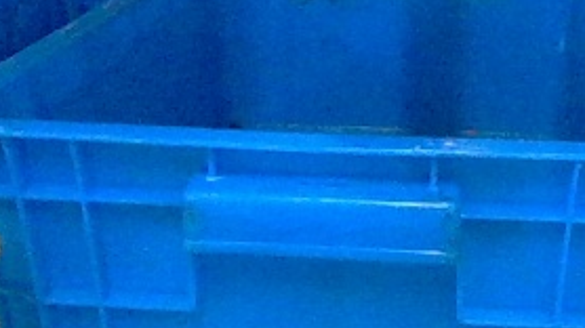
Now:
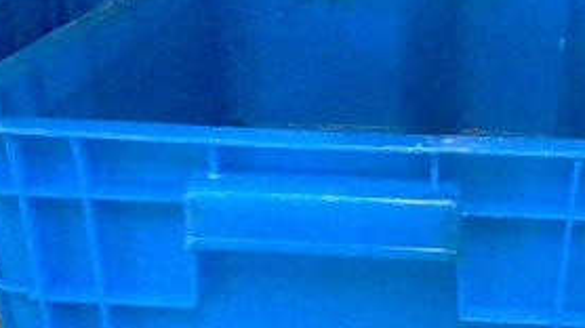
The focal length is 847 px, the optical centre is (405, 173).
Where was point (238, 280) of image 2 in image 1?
[237, 283]
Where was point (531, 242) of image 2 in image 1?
[530, 245]
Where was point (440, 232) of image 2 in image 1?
[439, 234]
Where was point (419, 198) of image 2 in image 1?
[418, 201]
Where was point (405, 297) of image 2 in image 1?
[404, 300]
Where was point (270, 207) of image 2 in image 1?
[268, 209]
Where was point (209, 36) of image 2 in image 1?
[208, 38]
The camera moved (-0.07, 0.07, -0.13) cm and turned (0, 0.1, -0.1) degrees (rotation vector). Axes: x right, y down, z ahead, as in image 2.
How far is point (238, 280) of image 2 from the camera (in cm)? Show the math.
Same point in image 1: (237, 283)
Lens distortion: small
Without the rotation = (237, 283) rotated by (0, -0.1, 0.1) degrees = (235, 283)
Disparity in x = 235 − 238 = -3 px, too small to triangulate
Estimated depth ≈ 34.0 cm
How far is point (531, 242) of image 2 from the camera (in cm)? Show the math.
Same point in image 1: (530, 245)
Lens distortion: small
Without the rotation = (530, 245) rotated by (0, -0.1, 0.1) degrees = (528, 245)
Disparity in x = 528 − 531 = -3 px, too small to triangulate
Estimated depth ≈ 32.7 cm
